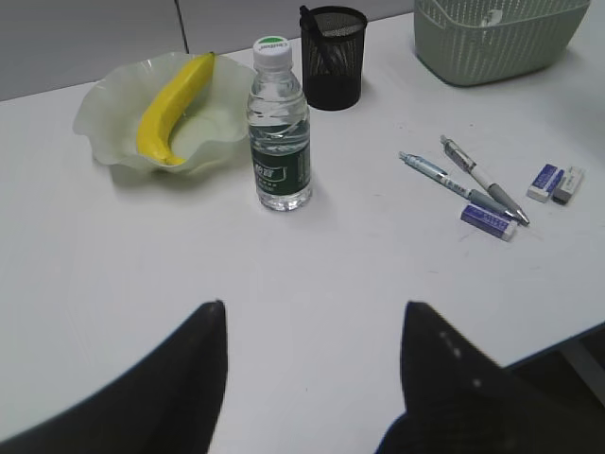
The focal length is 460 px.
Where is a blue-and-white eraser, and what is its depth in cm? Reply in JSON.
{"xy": [477, 217], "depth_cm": 45.7}
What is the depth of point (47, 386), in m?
0.367
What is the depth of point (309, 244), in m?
0.454
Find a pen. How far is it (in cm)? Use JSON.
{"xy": [452, 150], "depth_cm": 53.1}
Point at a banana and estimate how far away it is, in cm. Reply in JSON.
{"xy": [161, 117], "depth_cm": 54.3}
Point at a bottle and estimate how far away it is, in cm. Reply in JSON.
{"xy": [278, 109], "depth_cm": 39.8}
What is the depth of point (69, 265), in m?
0.446
